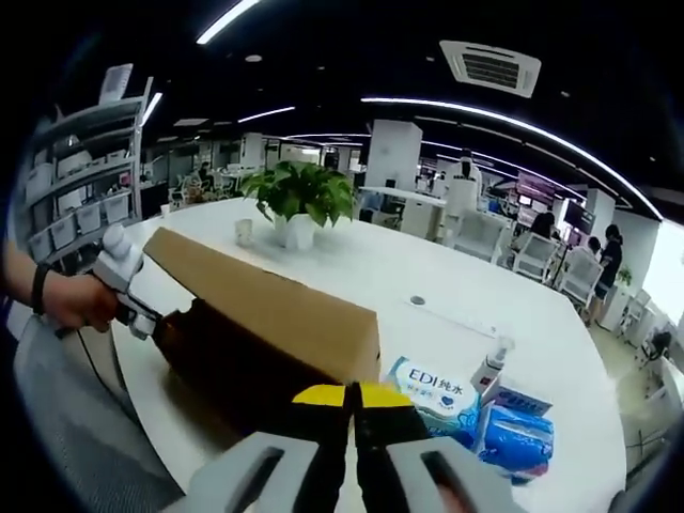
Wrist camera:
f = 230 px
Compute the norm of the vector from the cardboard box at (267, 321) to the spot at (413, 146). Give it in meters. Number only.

5.74

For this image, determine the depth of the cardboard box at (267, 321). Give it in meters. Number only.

0.12

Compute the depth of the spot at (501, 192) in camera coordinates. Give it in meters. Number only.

4.71

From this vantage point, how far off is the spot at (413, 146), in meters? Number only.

4.66

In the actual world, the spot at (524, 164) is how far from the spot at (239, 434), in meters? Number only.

6.79

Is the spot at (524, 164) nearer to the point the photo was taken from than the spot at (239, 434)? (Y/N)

N.

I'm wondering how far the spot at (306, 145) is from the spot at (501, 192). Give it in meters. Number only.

5.54

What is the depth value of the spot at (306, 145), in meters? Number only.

5.56

